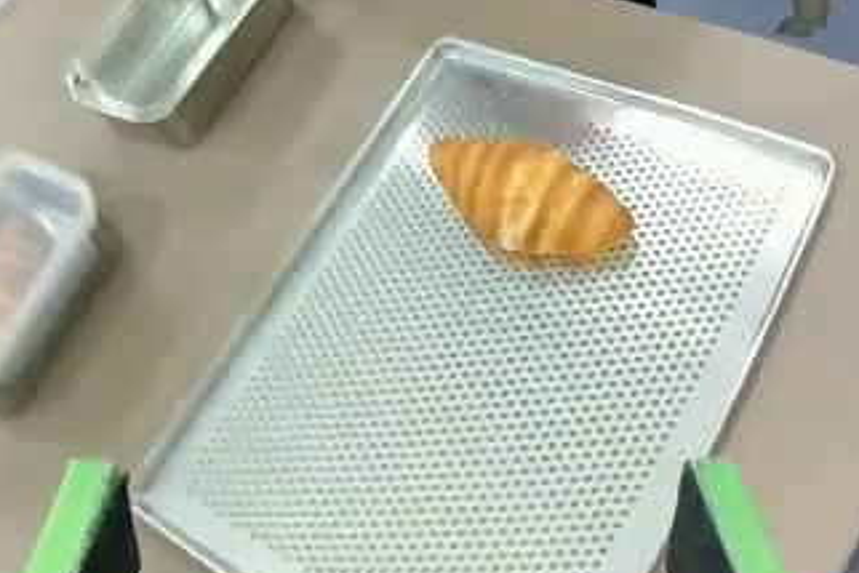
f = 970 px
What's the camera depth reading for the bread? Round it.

59 cm.

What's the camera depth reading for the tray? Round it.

56 cm.

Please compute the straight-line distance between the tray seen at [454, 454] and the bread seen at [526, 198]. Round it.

16 cm.

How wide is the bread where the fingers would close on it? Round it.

7 cm.

